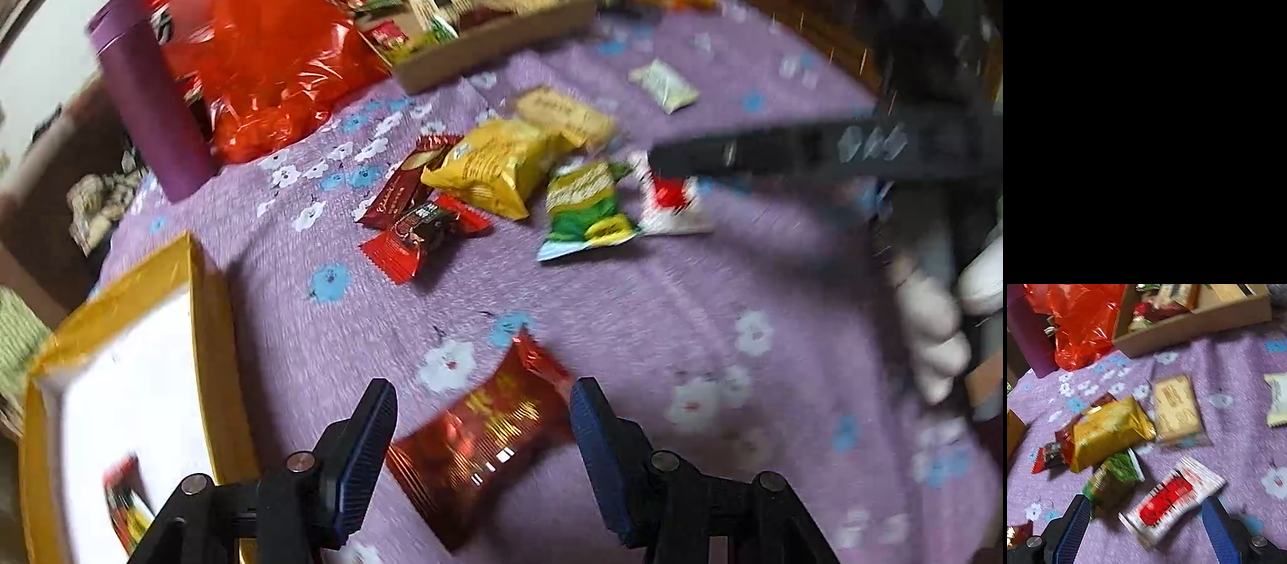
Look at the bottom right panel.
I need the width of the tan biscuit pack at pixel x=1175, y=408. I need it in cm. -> 4.0 cm
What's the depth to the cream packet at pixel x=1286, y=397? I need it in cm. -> 14.0 cm
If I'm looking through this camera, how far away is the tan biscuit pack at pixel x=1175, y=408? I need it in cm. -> 18.6 cm
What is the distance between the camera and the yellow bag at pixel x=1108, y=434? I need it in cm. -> 18.0 cm
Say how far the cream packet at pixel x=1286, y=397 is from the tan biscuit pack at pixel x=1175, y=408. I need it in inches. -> 3.8 in
